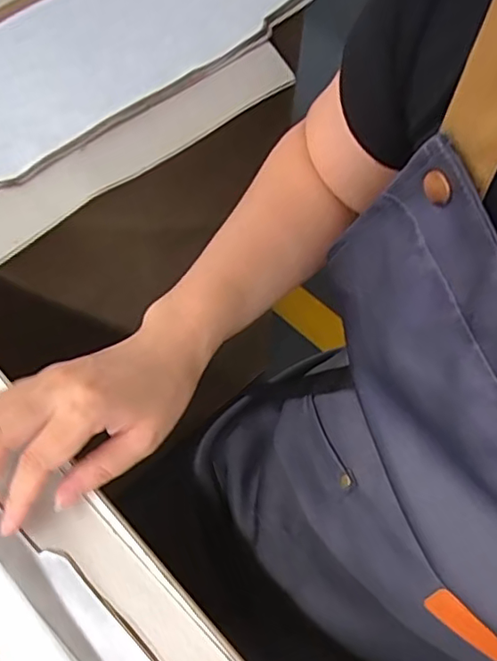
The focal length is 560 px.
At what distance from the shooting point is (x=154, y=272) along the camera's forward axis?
0.69 meters

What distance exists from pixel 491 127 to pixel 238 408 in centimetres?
32.3

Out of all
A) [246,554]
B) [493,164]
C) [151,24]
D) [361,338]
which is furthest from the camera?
[151,24]

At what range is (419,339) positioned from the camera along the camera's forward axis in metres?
0.28

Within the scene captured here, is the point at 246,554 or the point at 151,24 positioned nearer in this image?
the point at 246,554

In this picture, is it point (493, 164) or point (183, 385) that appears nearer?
point (493, 164)

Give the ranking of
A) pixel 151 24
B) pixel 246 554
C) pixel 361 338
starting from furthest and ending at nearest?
pixel 151 24, pixel 246 554, pixel 361 338

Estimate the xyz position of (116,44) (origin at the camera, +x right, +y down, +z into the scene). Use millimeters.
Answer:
(-123, -246, 566)

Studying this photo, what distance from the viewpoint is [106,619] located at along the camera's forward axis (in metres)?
0.27

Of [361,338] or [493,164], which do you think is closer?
[493,164]

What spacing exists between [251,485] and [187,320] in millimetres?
163

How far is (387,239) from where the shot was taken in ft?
0.97

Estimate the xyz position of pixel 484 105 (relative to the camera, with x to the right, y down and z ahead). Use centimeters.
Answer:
(8.8, -8.0, 24.5)

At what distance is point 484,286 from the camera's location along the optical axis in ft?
0.81

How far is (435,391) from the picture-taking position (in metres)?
0.28

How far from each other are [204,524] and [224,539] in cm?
2.2

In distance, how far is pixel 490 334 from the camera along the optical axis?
247 mm

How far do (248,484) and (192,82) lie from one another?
1.193ft

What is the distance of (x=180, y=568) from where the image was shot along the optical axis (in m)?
0.46

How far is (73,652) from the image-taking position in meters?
0.26

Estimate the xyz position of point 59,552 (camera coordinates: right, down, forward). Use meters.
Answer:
(-0.108, 0.126, 0.290)

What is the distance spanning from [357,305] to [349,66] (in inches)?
5.12

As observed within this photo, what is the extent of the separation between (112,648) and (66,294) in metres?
0.43
